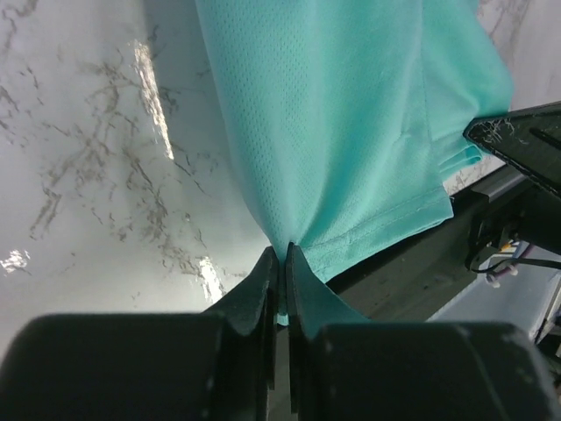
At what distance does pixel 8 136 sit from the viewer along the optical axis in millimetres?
108

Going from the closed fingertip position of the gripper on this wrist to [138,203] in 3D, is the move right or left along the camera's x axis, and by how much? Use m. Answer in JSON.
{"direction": "left", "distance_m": 0.059}

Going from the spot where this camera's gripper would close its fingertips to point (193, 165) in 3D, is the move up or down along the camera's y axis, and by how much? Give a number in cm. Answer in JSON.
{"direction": "up", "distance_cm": 3.9}

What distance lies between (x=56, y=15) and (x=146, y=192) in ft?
0.214

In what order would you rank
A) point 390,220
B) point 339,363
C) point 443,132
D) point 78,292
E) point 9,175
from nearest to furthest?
point 339,363 < point 9,175 < point 78,292 < point 390,220 < point 443,132

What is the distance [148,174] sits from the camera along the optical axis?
5.45 inches

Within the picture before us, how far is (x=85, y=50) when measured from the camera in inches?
4.38

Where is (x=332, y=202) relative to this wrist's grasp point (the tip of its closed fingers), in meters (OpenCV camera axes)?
(0.023, -0.023, 0.008)

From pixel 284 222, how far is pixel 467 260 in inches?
11.63

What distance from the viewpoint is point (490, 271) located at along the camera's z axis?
416mm

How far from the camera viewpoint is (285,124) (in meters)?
0.134

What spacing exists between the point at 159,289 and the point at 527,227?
380 mm

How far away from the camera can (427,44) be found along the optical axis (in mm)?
184

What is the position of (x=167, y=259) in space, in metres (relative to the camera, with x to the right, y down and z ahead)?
(-0.054, 0.022, 0.158)

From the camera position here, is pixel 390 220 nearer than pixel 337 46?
No

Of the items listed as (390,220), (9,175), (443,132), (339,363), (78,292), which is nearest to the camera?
(339,363)

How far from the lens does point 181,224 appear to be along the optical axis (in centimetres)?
15.5

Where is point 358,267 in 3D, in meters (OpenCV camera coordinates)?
(0.055, 0.042, 0.255)

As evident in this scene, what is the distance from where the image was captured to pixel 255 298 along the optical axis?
0.090 metres

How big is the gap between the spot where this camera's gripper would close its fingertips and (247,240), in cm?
3.8

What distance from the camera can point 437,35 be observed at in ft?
0.606

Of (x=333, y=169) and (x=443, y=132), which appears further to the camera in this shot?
(x=443, y=132)

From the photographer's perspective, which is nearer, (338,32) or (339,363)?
(339,363)

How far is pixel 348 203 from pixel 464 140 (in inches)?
4.86

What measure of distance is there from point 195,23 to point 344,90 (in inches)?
2.72

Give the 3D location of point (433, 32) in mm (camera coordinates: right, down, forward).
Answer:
(80, -97, 183)

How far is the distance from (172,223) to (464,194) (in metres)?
0.268
